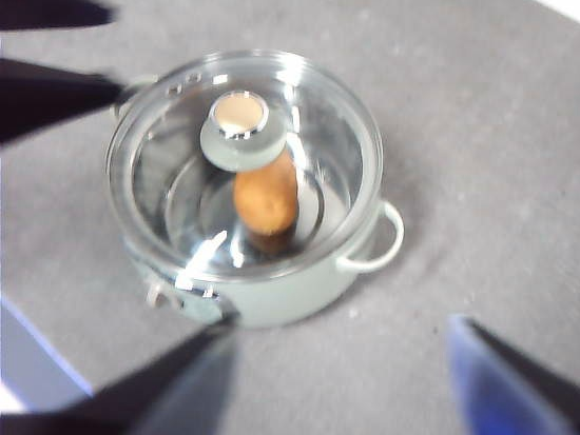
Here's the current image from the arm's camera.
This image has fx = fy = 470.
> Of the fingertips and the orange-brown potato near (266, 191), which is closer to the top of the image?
the orange-brown potato near (266, 191)
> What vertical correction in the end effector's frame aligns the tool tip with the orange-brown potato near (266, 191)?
down by 5.1 cm
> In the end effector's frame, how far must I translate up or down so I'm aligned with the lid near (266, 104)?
up by 3.1 cm
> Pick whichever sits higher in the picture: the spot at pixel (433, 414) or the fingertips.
the fingertips
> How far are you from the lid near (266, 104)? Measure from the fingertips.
27.9 cm
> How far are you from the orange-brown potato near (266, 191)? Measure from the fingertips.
32.2 cm
